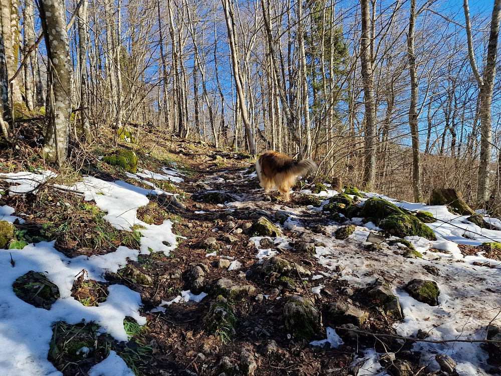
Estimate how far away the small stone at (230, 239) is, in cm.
402.7
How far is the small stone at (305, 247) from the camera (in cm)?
374.2
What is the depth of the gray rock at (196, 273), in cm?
307.0
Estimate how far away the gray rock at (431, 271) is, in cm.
306.2
